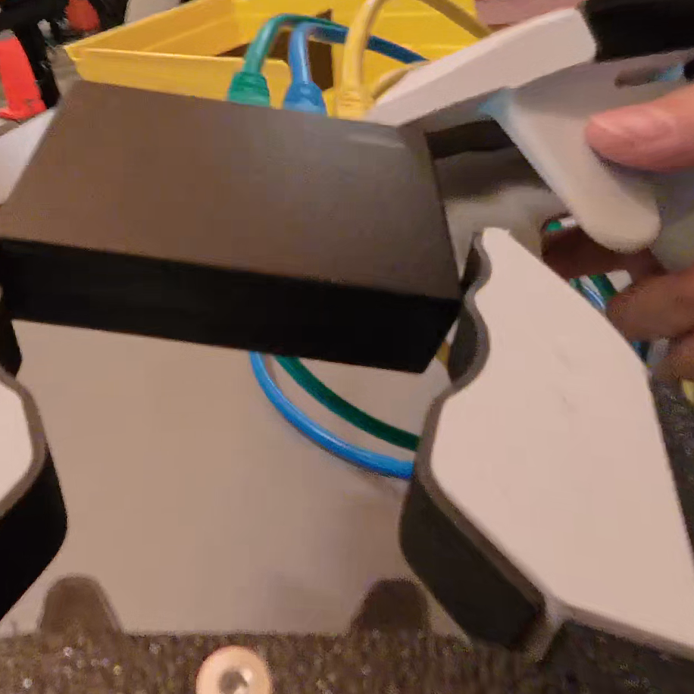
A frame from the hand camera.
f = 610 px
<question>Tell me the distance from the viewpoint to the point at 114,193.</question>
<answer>109 millimetres</answer>
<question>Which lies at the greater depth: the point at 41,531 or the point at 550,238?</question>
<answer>The point at 550,238</answer>
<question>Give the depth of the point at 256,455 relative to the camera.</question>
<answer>257 millimetres</answer>
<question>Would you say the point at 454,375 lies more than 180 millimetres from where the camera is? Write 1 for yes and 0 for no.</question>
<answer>0</answer>
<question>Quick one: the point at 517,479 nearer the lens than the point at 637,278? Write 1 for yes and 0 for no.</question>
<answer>1</answer>
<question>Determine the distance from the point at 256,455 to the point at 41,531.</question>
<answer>189 millimetres</answer>
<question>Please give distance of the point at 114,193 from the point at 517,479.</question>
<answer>84 millimetres</answer>
